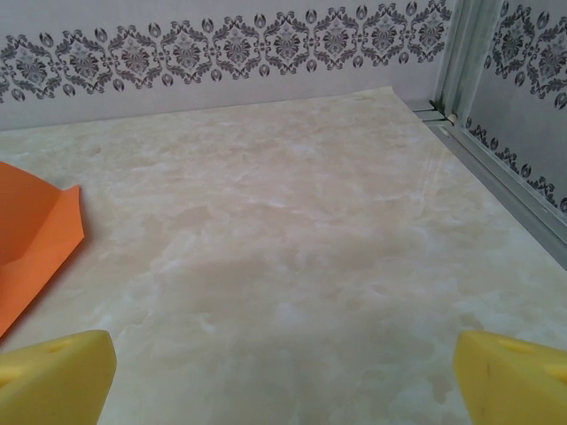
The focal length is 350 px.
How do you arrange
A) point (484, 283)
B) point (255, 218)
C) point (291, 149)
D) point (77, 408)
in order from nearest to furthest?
point (77, 408) → point (484, 283) → point (255, 218) → point (291, 149)

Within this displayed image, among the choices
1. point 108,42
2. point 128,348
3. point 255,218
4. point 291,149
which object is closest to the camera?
point 128,348

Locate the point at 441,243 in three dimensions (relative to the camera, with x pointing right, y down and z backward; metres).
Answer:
(0.113, 0.019, -0.250)

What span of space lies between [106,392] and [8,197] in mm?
260

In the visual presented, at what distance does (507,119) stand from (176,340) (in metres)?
0.424

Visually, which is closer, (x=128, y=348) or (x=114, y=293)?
(x=128, y=348)

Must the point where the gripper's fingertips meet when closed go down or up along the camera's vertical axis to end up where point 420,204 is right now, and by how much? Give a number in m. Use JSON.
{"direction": "up", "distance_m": 0.044}

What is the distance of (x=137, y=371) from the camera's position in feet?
0.608

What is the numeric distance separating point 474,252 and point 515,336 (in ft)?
0.209

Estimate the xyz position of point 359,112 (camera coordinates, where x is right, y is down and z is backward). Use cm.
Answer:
(8.9, -12.1, -40.9)

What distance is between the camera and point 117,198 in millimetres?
299

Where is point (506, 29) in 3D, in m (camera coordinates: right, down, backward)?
(0.246, -0.207, -0.381)

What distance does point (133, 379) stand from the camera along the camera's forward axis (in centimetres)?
18.2

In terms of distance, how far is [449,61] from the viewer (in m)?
0.417

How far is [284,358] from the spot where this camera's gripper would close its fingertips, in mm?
105

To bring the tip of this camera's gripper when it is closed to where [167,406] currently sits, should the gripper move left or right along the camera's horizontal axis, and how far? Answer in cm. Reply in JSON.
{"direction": "left", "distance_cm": 5.8}

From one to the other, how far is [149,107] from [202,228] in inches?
9.60

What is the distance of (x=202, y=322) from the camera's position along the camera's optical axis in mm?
207

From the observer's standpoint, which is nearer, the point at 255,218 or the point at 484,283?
the point at 484,283

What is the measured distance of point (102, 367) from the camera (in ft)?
0.289

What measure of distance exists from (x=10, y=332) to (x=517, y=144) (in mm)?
485

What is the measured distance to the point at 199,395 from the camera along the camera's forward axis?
0.176 meters

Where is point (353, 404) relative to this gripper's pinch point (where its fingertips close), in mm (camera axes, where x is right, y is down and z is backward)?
(33, 57, -77)

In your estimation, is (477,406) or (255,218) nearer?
(477,406)

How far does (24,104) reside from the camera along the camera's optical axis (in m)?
0.420

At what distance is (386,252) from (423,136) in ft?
0.584

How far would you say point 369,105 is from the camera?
422 millimetres
